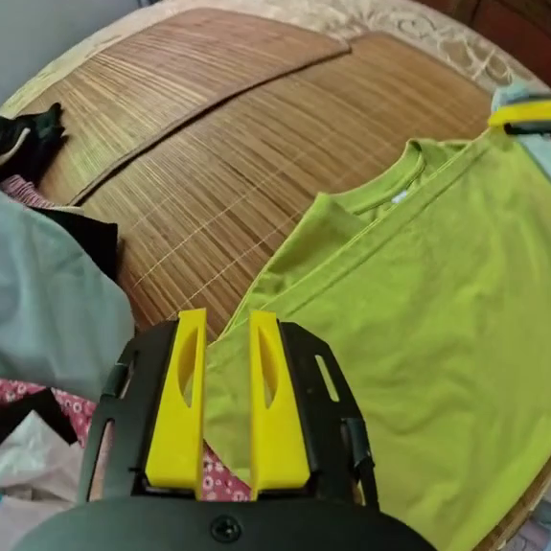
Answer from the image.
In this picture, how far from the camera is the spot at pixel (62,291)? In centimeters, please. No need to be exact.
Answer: 25 centimeters
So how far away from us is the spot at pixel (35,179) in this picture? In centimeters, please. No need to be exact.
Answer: 43 centimeters
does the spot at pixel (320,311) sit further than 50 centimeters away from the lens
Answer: No
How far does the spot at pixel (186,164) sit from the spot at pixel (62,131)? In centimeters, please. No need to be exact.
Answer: 40 centimeters
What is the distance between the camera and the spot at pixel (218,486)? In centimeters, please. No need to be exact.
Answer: 21 centimeters
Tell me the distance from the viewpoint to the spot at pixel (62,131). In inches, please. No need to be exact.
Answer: 19 inches
